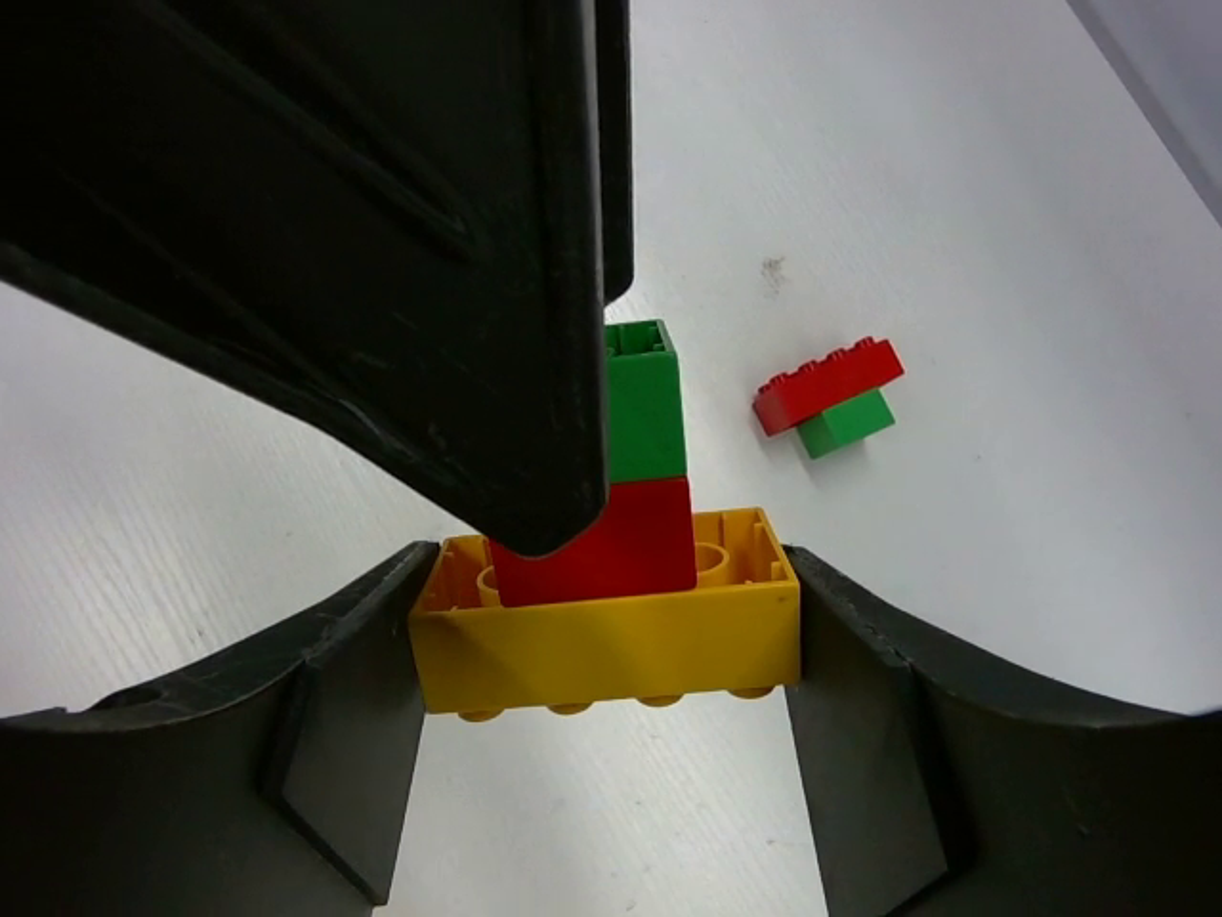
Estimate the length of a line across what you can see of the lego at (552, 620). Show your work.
True size ~ 6.3 cm
Opposite edges: (408, 634), (796, 597)
Size in the image = sqrt((796 - 408)**2 + (634 - 597)**2) = 390 px
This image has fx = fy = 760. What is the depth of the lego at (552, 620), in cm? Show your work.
Depth = focal length * true size / size in the image = 760 * 6.3 / 390 = 12.3 cm
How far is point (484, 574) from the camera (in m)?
0.135
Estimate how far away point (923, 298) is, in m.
0.392
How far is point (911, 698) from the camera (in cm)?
7.9
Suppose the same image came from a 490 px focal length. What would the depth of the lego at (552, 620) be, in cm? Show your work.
Depth = focal length * true size / size in the image = 490 * 6.3 / 390 = 7.9 cm
